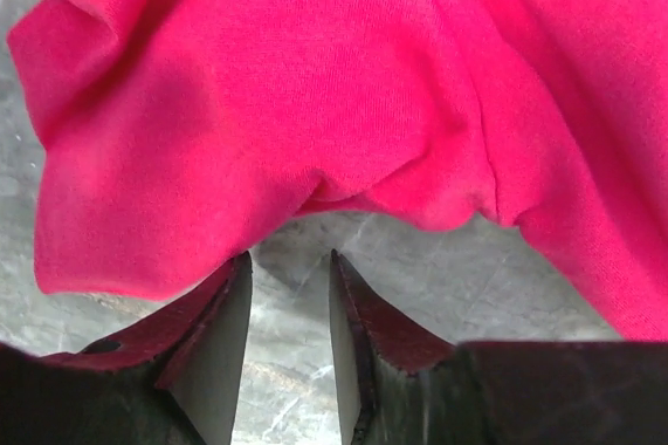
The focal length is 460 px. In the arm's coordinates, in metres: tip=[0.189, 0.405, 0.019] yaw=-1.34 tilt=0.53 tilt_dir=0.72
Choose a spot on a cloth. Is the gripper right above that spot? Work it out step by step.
Cloth: pixel (229, 82)
Spot straight below the gripper: (293, 258)
Offset right in the image ≈ -0.007 m
Offset up in the image ≈ 0.060 m
Image right, in the arm's axes = (cos(yaw), sin(yaw)) = (cos(-1.34), sin(-1.34)) = (0.229, -0.973)
Image up, in the arm's axes = (-sin(yaw), cos(yaw)) = (0.973, 0.229)
Move = offset right · image right + offset up · image up = -0.007 · (0.229, -0.973) + 0.060 · (0.973, 0.229) = (0.057, 0.021) m
New position = tip + move = (0.189, 0.405) + (0.057, 0.021) = (0.246, 0.426) m
Distance to move = √(0.057² + 0.021²) = 0.061 m
Lined up (within 0.02 m)? 0.061 ≥ 0.02, so no
